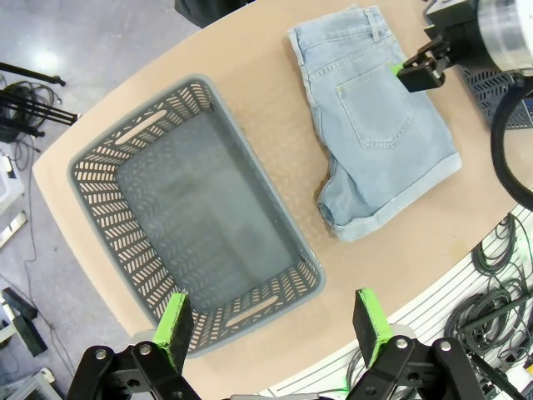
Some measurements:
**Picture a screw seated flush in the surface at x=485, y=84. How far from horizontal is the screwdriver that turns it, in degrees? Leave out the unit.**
3

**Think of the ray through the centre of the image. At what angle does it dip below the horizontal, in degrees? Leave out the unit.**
86

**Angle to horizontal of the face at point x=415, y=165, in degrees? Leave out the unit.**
7

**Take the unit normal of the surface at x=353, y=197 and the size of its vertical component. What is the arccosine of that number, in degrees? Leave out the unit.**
29

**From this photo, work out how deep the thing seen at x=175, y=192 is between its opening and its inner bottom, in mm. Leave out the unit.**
119

